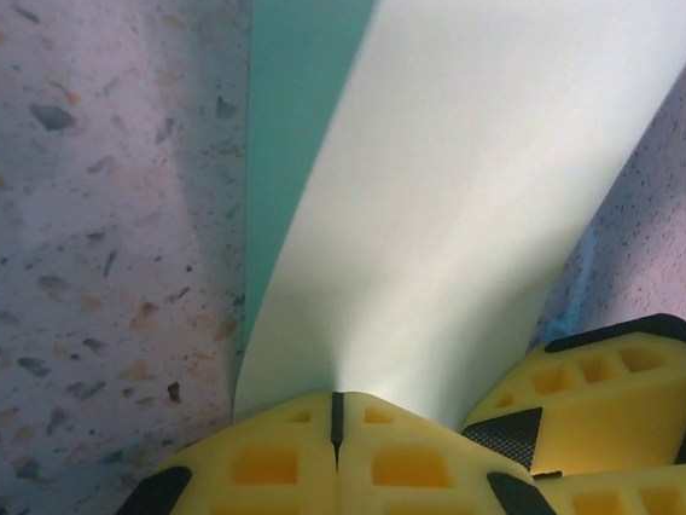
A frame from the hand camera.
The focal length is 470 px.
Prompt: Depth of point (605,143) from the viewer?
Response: 14.3cm

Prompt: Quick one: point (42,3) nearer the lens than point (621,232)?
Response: Yes

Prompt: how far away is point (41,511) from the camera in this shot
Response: 6.4cm

